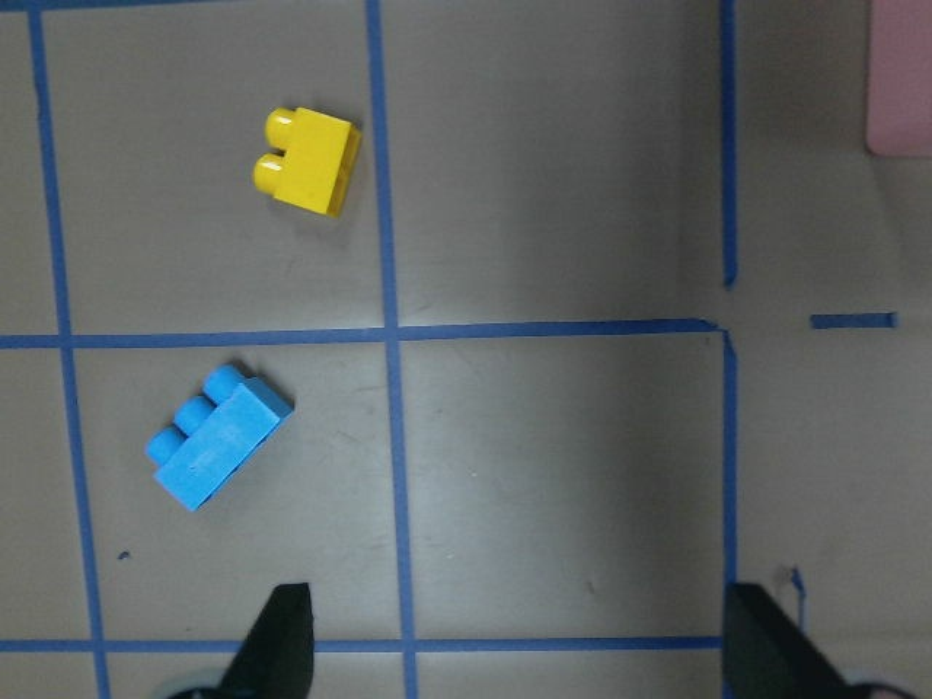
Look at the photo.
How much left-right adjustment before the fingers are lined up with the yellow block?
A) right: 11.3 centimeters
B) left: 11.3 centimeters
B
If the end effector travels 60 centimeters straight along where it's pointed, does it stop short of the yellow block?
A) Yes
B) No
B
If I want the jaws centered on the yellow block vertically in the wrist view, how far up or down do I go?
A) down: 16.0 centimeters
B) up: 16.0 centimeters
B
